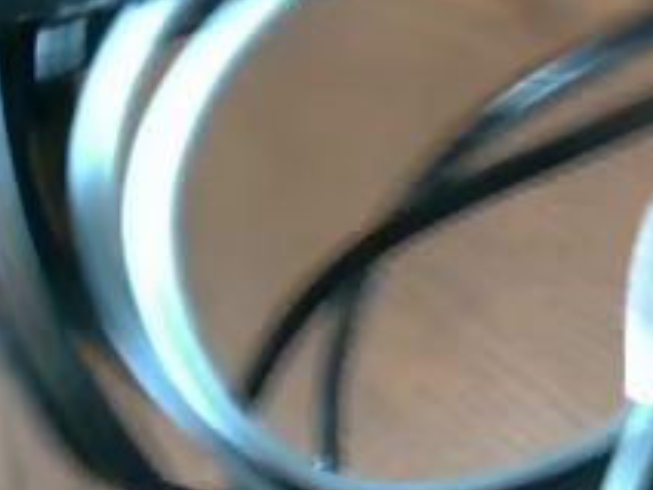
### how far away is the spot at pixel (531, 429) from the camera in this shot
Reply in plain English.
9.8 in or so.

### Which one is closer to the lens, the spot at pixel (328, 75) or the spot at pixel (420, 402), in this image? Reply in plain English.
The spot at pixel (420, 402), it seems.

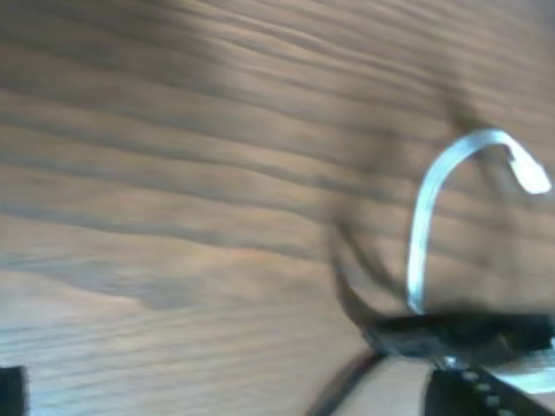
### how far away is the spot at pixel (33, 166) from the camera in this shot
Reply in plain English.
5.8 in or so.

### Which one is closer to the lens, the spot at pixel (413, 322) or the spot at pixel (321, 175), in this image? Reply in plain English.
The spot at pixel (321, 175), it seems.

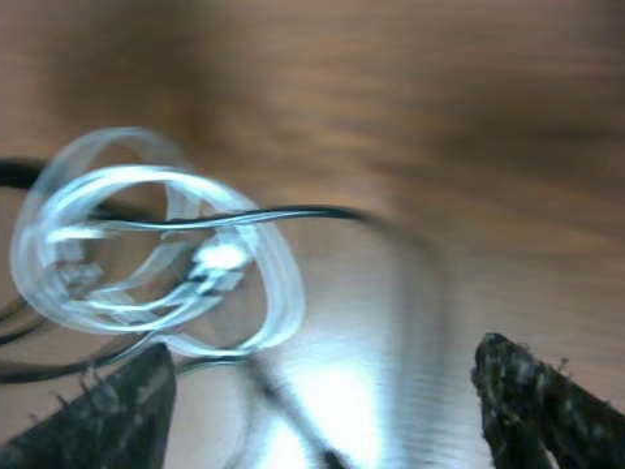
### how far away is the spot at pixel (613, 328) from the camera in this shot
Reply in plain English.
6.7 in or so.

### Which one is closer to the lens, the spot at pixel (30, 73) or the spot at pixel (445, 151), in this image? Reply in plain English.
The spot at pixel (445, 151), it seems.

